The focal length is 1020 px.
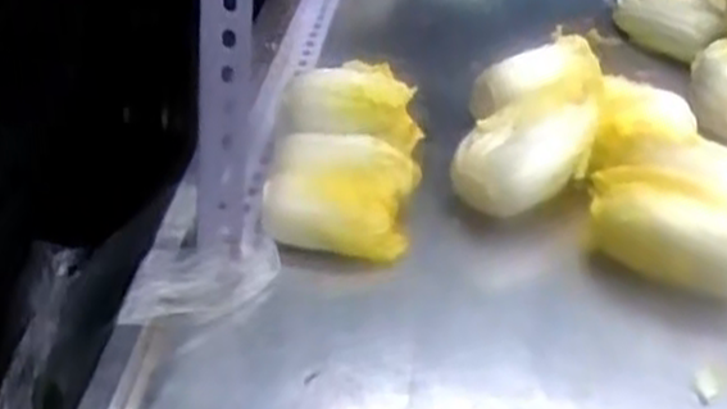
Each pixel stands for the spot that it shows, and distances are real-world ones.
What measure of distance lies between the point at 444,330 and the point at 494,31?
54.8 cm

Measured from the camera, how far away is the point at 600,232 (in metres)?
0.775

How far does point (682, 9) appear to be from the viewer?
3.577 feet

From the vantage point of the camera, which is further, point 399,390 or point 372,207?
point 372,207

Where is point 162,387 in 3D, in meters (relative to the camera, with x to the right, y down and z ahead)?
(-0.124, 0.113, 0.629)

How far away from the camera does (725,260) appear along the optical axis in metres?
0.766

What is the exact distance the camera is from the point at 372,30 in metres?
1.085

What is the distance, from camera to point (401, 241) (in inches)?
30.43

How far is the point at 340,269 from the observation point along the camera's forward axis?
0.756 metres

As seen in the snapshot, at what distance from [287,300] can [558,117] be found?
265 mm

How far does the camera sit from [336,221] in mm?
768

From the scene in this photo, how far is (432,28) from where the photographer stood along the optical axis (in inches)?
44.42

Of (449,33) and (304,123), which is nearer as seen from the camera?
(304,123)

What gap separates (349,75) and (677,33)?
0.458 m

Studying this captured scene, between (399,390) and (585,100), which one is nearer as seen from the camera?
(399,390)

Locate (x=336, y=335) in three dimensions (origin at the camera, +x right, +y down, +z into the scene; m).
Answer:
(-0.018, 0.089, 0.694)

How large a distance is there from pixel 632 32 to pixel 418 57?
232 mm

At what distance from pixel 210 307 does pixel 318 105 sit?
0.187 metres

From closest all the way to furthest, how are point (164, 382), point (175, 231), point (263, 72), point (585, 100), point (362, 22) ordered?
1. point (164, 382)
2. point (175, 231)
3. point (585, 100)
4. point (263, 72)
5. point (362, 22)

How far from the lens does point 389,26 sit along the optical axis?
1.102 meters

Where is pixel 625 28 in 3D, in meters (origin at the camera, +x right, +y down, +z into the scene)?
(0.281, -0.189, 1.101)

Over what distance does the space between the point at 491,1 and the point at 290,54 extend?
0.964ft

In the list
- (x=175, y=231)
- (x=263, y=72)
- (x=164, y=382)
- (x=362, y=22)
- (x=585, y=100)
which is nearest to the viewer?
(x=164, y=382)
